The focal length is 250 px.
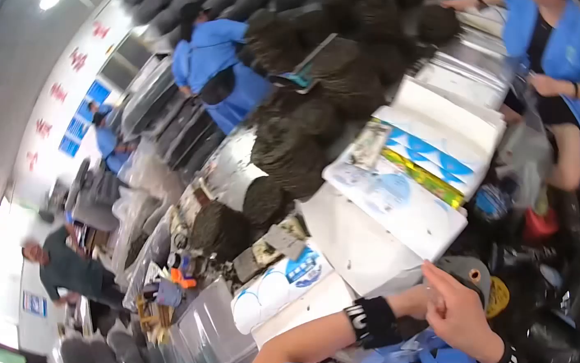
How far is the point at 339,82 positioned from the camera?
83.9 centimetres

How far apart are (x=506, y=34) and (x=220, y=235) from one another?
1.49 m

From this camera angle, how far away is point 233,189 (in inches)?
49.77

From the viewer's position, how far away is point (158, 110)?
181.6cm

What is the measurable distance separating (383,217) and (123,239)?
1682 millimetres

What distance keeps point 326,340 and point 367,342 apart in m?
0.09

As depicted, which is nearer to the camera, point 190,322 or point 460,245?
point 190,322

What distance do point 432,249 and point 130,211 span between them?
5.747 ft

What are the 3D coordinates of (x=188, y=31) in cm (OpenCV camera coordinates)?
(-69.2, -97.6, 134.4)

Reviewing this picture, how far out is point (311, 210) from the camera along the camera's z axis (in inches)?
34.57

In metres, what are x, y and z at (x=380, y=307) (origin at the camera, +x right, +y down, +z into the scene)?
(0.136, 0.194, 0.336)

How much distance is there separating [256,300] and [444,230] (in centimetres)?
65.1

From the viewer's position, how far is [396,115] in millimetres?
824

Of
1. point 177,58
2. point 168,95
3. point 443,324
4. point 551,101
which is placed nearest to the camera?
point 443,324

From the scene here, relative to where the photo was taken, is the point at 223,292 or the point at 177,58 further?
the point at 177,58

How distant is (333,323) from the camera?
1.086ft

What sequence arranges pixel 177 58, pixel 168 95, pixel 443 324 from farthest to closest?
pixel 168 95 > pixel 177 58 > pixel 443 324

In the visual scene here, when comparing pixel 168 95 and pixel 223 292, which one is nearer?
pixel 223 292

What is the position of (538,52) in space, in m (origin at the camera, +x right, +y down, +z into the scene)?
(0.880, -0.524, 0.487)

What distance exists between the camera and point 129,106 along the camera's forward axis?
186.5cm

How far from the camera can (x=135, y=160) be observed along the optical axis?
2.09 m

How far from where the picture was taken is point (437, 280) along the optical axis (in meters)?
0.28

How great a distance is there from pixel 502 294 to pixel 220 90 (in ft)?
5.95
